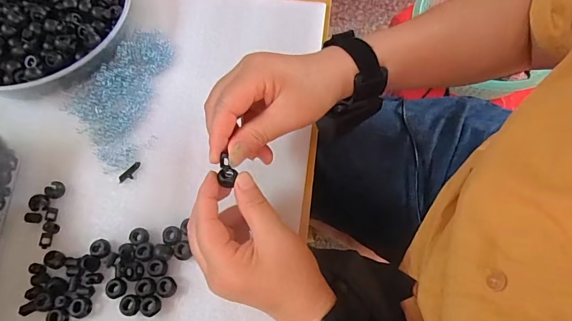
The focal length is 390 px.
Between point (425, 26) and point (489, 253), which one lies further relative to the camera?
point (425, 26)

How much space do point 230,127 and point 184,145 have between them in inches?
4.85

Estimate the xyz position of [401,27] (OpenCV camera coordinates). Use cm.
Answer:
(10.8, -12.5, 36.2)

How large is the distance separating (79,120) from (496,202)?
0.403m

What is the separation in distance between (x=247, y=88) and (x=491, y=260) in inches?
8.25

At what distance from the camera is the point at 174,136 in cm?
41.2

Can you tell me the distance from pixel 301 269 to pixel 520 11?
29.8 centimetres

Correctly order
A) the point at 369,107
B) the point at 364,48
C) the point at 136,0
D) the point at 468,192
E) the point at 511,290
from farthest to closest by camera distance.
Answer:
the point at 136,0 > the point at 369,107 > the point at 364,48 > the point at 468,192 > the point at 511,290

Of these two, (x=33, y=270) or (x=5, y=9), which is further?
(x=5, y=9)

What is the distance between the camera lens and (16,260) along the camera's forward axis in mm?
360

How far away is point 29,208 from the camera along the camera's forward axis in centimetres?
37.8

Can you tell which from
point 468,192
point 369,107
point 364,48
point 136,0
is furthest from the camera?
point 136,0

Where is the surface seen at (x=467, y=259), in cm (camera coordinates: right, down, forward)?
(12.6, 6.9, 26.9)

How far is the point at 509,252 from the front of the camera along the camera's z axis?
0.803 feet

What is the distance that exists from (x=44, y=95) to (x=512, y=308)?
47.8 cm

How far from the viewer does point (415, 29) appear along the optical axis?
0.360 m

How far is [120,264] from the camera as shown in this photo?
35.4 cm

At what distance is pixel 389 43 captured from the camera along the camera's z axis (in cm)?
36.5

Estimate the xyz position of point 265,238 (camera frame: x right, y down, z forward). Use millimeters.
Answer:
(-16, 60, 297)

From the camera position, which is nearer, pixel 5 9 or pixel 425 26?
pixel 425 26

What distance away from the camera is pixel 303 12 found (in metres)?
0.475

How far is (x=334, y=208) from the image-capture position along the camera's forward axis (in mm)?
514

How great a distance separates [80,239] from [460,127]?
42.6cm
